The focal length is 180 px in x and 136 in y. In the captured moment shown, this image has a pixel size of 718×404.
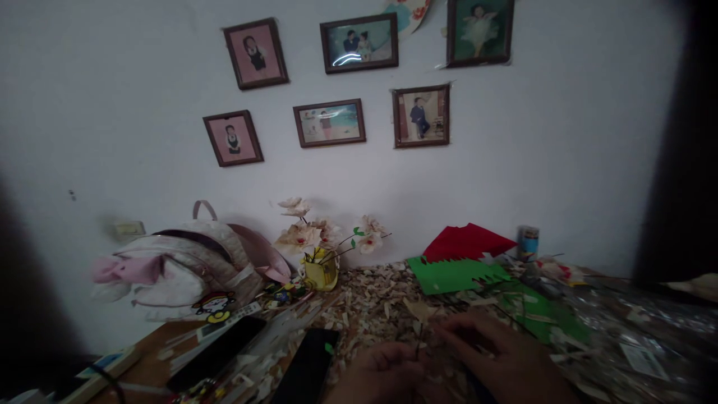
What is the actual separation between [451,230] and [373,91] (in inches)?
23.72

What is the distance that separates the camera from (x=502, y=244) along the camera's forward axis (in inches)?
22.36

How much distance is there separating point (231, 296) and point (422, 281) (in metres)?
0.492

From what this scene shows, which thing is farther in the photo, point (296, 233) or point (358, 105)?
point (358, 105)

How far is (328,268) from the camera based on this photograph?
51.5cm

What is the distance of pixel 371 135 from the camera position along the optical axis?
0.521 meters

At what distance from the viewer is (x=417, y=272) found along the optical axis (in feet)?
1.712

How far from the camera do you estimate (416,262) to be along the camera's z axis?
563 mm

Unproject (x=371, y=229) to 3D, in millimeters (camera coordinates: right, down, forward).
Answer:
(30, 90, 405)

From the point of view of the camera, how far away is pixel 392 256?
603 mm

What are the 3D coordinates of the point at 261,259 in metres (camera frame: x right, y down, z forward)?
(-0.339, 0.278, 0.613)

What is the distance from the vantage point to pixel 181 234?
1.698ft

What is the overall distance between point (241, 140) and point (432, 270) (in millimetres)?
797

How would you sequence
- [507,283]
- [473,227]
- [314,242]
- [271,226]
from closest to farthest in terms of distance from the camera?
1. [314,242]
2. [507,283]
3. [473,227]
4. [271,226]

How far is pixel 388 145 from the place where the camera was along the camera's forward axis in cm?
52.4

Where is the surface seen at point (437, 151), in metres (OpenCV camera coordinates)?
(0.231, -0.190, 0.513)

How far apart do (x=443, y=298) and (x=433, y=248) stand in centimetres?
18.2

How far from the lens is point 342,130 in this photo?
51.9cm

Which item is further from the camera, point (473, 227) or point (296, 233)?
point (473, 227)

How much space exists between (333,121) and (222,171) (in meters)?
0.437

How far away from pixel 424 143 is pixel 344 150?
237 mm

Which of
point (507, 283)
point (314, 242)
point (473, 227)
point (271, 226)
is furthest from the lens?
point (271, 226)

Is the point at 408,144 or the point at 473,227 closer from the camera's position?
the point at 408,144
